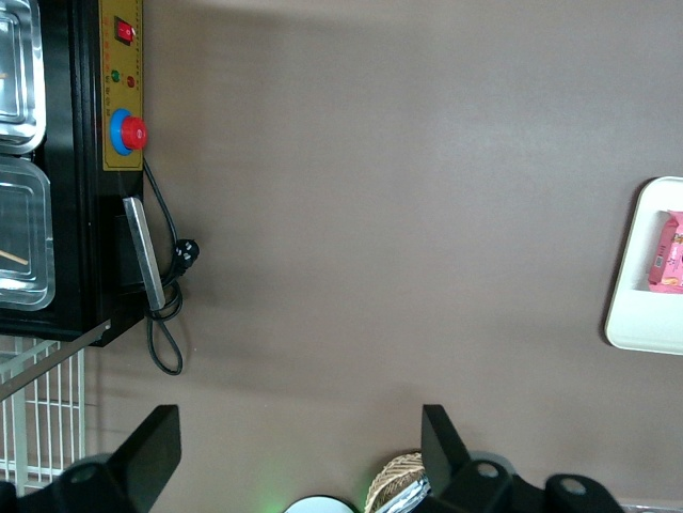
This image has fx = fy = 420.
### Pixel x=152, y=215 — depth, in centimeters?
Approximately 60.8 cm.

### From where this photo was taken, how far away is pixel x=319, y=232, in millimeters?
Its depth is about 603 mm.

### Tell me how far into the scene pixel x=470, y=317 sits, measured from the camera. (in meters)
Close to 0.624 m.

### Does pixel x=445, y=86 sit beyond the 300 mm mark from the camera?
Yep.

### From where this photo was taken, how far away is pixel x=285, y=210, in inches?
Its depth is about 23.5 in.

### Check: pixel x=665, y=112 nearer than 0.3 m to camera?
Nope.

